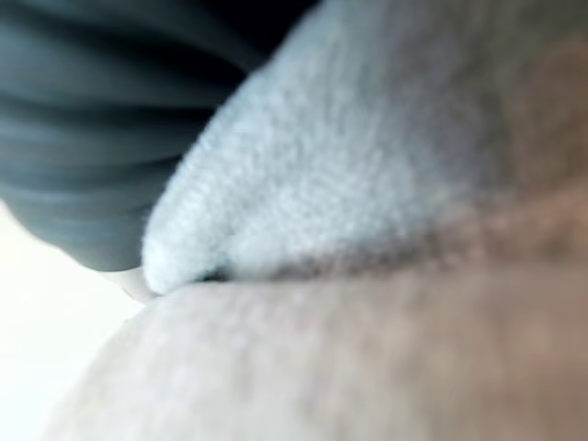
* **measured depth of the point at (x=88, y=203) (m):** 0.070
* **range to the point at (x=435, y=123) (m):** 0.041
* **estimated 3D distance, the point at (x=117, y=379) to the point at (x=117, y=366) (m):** 0.003
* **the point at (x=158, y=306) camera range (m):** 0.063
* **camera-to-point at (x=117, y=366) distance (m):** 0.058
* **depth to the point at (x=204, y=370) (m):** 0.048
